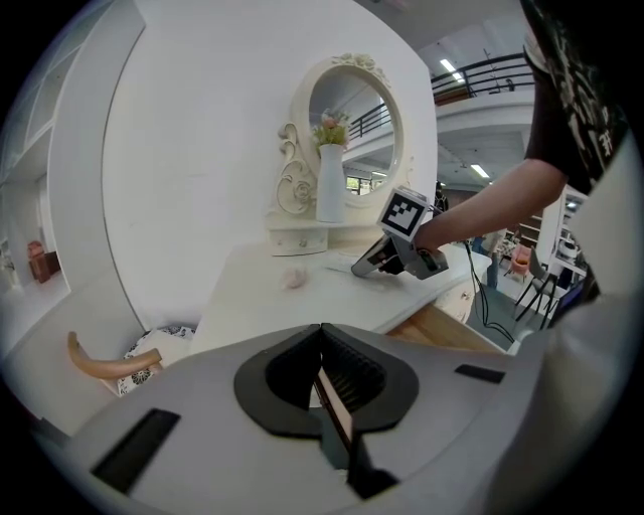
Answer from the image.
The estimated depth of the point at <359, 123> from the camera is 52.9 centimeters.
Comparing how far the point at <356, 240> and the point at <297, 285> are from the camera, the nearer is the point at <297, 285>.
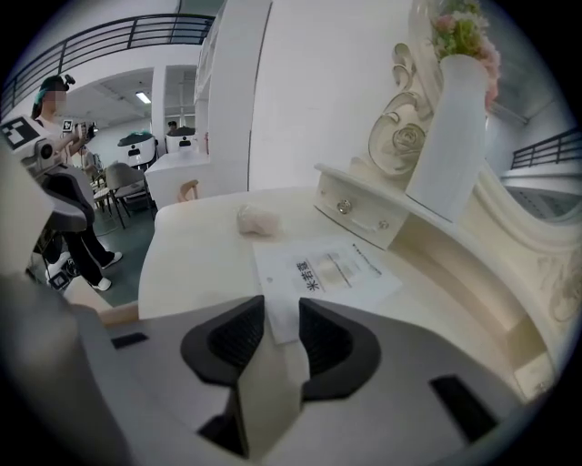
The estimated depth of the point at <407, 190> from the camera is 16.4 centimeters.
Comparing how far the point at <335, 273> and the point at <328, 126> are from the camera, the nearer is the point at <335, 273>.
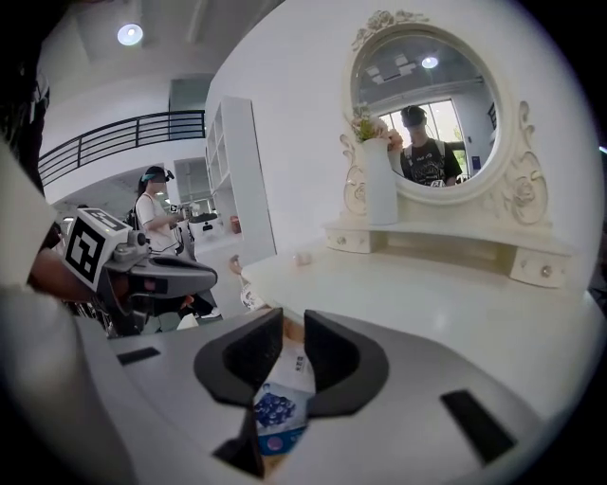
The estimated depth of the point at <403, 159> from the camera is 35.0 centimeters.
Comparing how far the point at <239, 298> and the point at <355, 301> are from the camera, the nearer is the point at <355, 301>.
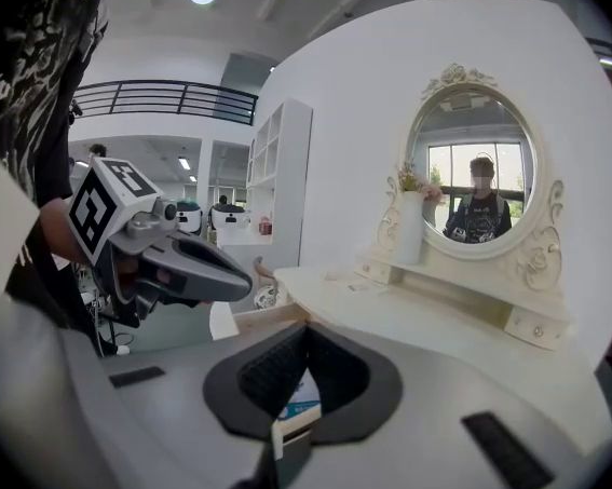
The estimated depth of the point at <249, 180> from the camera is 175.6 centimeters.
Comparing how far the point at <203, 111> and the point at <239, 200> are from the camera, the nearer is the point at <203, 111>.
